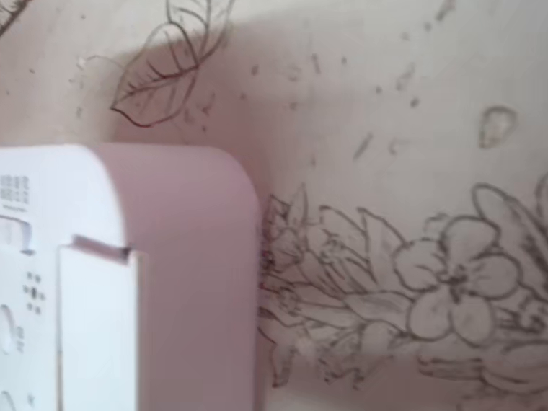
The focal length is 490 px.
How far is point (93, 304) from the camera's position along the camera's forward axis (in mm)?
90

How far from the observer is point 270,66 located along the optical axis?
12.3cm

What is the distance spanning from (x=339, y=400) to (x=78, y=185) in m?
0.073

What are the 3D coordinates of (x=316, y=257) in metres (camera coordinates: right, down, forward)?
(0.008, 0.011, 0.116)

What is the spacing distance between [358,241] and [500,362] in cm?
3.3

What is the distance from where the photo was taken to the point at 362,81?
0.110 meters

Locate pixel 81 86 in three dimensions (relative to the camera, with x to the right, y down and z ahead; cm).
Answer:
(-7.1, -4.1, 17.1)

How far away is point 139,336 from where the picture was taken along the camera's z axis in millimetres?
85

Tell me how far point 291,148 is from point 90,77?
0.088m

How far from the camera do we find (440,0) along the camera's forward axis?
10.1 centimetres

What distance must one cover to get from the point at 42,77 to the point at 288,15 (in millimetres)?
118

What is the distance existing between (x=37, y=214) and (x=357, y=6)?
80mm

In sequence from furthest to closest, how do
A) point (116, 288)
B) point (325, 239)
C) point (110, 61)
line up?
point (110, 61) > point (325, 239) > point (116, 288)

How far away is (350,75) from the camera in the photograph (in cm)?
11.2

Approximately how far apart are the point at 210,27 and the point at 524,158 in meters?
0.080

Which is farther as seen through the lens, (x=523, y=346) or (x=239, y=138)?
(x=239, y=138)

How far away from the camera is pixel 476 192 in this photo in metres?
0.098

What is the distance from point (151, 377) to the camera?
0.287 ft

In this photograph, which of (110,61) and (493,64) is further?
(110,61)

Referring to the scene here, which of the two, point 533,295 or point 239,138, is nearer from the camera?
point 533,295

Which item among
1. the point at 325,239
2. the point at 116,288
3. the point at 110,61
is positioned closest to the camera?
the point at 116,288

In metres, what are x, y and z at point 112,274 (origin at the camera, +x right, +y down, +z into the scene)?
(-0.031, 0.012, 0.087)

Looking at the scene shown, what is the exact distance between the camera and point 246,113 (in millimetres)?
127
